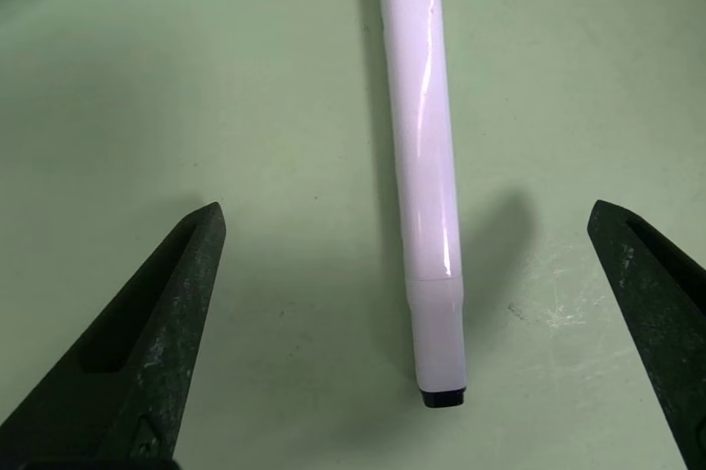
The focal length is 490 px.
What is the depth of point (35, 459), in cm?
6.1
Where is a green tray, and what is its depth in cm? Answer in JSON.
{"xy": [38, 151], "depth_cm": 13.5}
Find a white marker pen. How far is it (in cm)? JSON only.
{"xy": [423, 174], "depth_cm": 13.1}
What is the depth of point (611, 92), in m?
0.147
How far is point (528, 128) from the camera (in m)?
0.145
